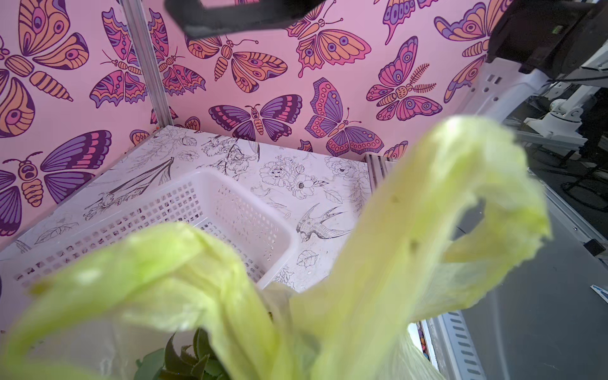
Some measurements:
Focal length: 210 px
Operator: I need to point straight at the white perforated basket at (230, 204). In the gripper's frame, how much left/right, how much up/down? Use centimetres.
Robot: Go 13.1 centimetres to the left and 13.9 centimetres down.
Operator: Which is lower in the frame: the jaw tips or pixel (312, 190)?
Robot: The jaw tips are lower in the frame.
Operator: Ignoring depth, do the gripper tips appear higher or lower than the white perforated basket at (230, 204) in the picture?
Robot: In the picture, the gripper tips appear lower than the white perforated basket at (230, 204).
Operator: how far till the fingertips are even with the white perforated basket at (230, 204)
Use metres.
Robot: That'd be 0.310 metres.
